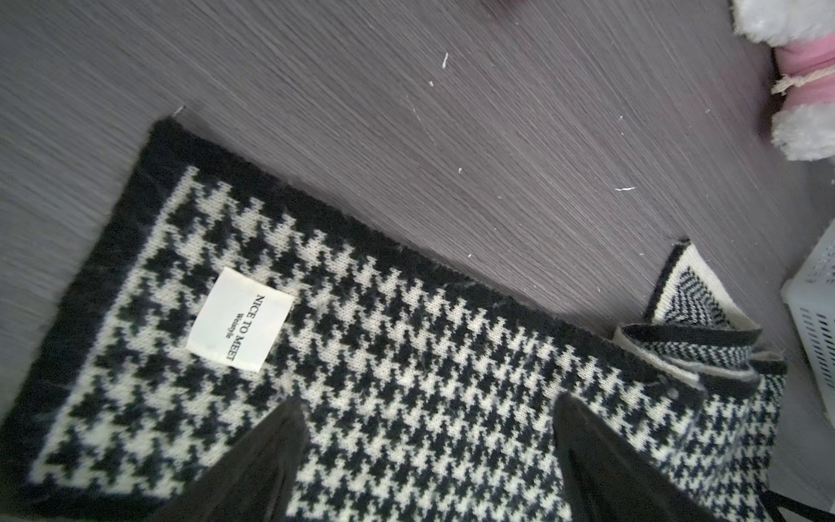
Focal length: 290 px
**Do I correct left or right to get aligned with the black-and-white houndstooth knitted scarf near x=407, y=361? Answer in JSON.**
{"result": "left"}

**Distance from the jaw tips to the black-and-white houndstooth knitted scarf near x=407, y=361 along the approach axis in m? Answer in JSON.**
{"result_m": 0.088}

